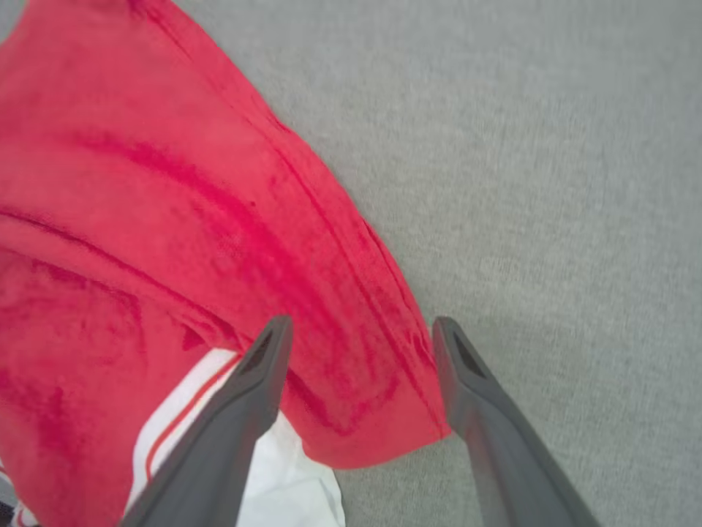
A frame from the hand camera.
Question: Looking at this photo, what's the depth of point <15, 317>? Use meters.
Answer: Around 0.190 m.

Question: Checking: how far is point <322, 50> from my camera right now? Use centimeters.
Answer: I'd say 21.1 cm.

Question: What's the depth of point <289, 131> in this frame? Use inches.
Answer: About 7.7 in.

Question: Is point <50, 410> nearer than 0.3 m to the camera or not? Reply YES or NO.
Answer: YES

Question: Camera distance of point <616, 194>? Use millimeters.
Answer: Approximately 186 mm.

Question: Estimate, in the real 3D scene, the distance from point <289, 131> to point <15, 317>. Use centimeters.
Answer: I'd say 17.9 cm.

